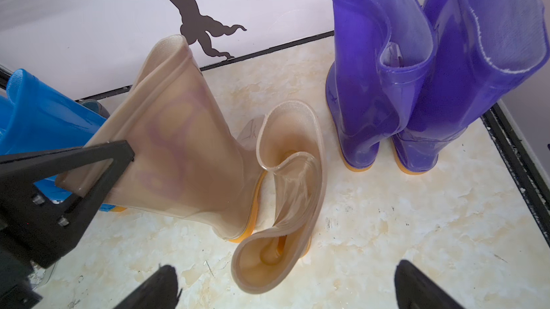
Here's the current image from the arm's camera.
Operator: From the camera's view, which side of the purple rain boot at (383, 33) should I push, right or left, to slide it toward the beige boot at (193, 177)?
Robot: Right.
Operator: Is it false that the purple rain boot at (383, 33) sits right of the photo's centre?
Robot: No.
